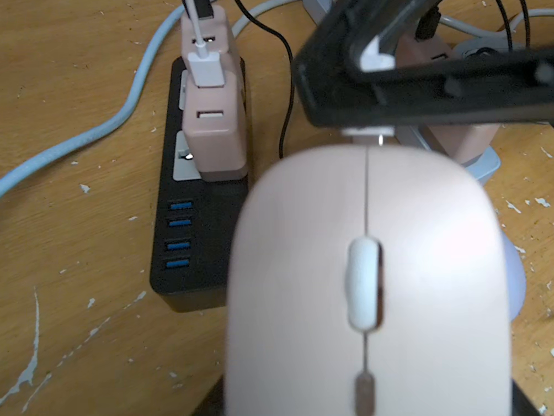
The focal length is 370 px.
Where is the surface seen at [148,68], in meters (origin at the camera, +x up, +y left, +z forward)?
(0.100, 0.094, 0.300)

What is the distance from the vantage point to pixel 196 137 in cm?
18.9

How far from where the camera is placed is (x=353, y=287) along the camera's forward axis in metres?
0.067

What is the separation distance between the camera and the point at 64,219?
0.256 m

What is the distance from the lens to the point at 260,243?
0.242ft

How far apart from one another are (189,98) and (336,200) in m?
0.144

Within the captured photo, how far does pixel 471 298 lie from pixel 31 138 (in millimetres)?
297

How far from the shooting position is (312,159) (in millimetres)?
74

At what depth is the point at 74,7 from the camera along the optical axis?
13.34 inches

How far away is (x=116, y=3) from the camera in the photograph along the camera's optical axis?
1.114 feet

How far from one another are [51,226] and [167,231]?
3.36 inches

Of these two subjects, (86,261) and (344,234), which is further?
(86,261)

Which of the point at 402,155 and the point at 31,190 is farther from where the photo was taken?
the point at 31,190

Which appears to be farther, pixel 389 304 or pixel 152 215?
pixel 152 215

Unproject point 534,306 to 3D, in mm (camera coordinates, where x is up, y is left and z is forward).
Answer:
(-58, -159, 208)

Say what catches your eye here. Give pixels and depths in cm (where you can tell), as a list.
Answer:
- plug [362, 130]
- pink mouse [365, 290]: 6.6 cm

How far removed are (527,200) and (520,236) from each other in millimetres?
29

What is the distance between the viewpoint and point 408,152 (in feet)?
0.233
